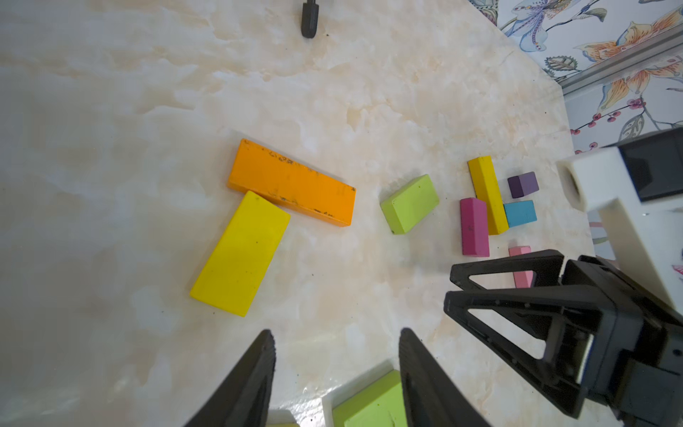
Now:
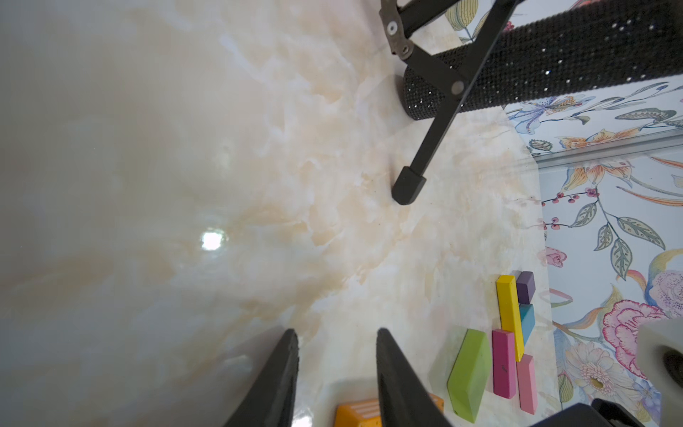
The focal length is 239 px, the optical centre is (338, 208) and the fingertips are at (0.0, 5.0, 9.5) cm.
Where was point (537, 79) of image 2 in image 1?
out of view
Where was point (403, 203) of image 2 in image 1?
[309, 37]
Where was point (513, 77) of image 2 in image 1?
out of view
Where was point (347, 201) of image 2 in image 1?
[249, 21]
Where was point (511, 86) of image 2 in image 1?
out of view
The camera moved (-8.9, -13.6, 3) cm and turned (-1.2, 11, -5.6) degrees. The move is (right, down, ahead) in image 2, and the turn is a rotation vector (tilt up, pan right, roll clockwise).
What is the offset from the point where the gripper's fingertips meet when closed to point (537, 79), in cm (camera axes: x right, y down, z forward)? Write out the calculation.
In image 1: out of view, so can't triangulate
Depth by eye ~ 13.0 cm
Right of the camera ~ 10.8 cm
Down from the camera ~ -6.6 cm
From the fingertips = (right, down, depth) - fingertips = (10.8, -6.6, 13.0) - (0.0, 5.0, 9.5) = (10.8, -11.6, 3.5) cm
Is that point where the fingertips would close? no
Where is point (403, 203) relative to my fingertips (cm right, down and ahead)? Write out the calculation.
In image 1: (309, 37)
Lens distortion: small
With the camera's turn undone = (309, 37) rotated by (1.2, -11, 5.6) degrees = (278, 18)
Parallax in y = 18 - 203 = -185 px
Pixels from centre = 18 - 208 = -190 px
Depth = (focal length * move down - pixels from centre * move ahead) / parallax = (239 * (-13.6) - (-190) * 3) / (-185) = (-3250.4 - (-570)) / (-185) = -2680.4 / (-185) = 14.5 cm
Right of the camera = (x - centre x) * depth / focal length = (403 - 338) * 14.5 / 239 = 3.9 cm
Down from the camera = (y - centre y) * depth / focal length = (203 - 208) * 14.5 / 239 = -0.3 cm
From the fingertips = (right, down, depth) - fingertips = (3.9, -0.3, 14.5) - (0.0, 5.0, 9.5) = (3.9, -5.3, 5.0) cm
Is that point where the fingertips would close? no
